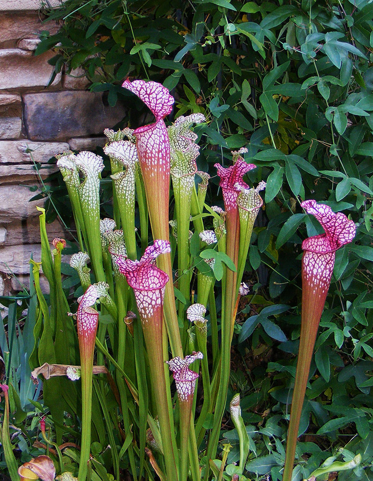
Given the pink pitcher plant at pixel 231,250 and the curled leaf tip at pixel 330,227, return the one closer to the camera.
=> The curled leaf tip
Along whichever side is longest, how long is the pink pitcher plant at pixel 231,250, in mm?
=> Around 589 mm
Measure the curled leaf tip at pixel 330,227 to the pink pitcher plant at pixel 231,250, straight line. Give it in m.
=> Around 0.252 m
